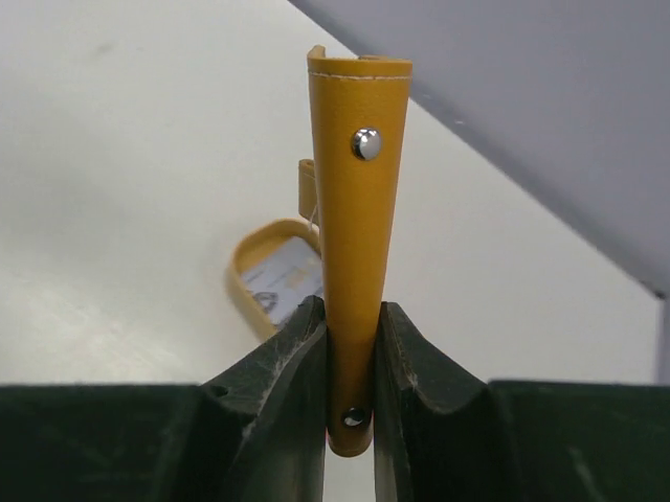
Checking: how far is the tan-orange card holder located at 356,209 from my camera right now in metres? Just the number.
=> 0.094
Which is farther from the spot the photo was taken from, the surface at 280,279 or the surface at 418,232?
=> surface at 418,232
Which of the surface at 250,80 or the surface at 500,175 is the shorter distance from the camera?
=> surface at 250,80
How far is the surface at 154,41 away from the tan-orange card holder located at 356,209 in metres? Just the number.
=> 0.549
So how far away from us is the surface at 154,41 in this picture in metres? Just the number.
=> 0.539
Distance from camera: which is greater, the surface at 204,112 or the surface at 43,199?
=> surface at 204,112
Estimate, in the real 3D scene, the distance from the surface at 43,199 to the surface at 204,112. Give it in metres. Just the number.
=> 0.191
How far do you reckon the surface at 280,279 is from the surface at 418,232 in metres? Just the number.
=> 0.209
